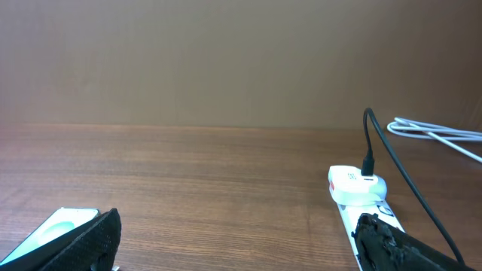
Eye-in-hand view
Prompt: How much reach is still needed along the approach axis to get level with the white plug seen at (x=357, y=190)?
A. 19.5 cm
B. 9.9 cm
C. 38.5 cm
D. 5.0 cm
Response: A

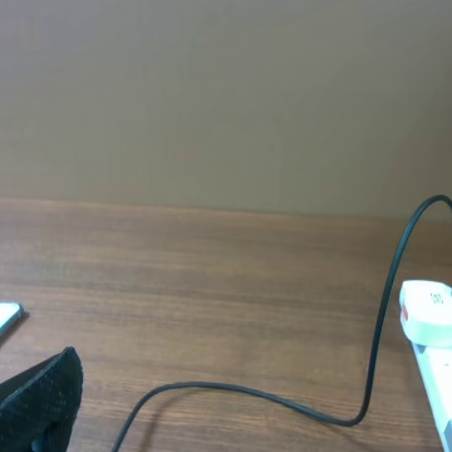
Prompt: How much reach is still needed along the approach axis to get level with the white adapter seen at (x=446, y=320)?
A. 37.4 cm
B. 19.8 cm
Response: B

